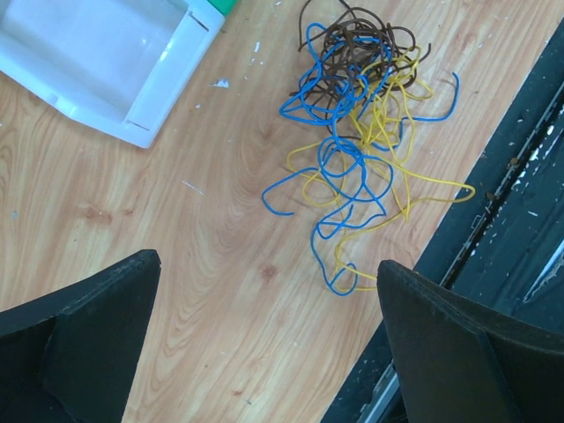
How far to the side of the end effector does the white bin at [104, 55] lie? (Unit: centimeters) 14.4 cm to the left
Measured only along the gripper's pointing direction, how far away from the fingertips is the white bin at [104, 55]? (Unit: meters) 0.229 m
